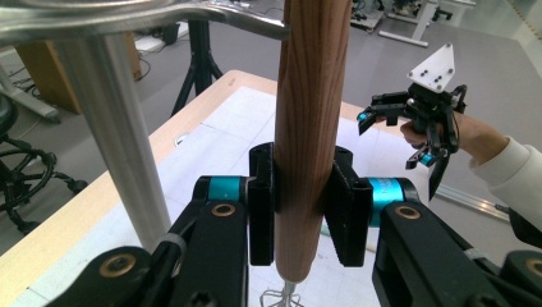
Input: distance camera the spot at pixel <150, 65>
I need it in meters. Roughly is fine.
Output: 2.0 m
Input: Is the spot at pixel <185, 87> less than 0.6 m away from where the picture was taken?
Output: Nope
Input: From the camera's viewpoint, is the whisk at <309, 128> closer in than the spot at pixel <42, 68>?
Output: Yep
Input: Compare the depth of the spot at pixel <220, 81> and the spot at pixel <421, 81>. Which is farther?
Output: The spot at pixel <220, 81>
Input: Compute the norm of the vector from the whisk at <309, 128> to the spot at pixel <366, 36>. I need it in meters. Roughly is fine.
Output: 3.1 m
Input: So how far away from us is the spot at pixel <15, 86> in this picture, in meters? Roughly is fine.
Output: 1.7 m
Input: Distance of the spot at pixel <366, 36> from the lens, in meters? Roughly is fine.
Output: 2.8 m
